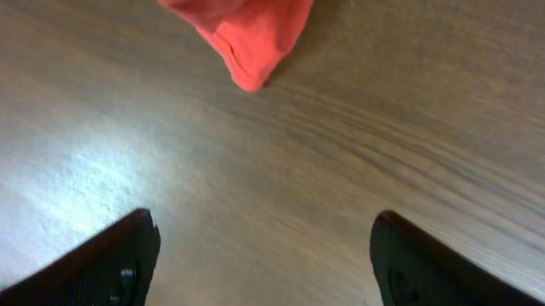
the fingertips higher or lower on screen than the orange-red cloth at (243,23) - Lower
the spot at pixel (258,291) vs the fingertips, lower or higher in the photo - Lower
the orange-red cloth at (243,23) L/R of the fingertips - Left
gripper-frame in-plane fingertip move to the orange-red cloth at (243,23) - Left: 1.4 centimetres, up: 4.4 centimetres
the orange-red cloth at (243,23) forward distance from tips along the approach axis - 15.5 centimetres
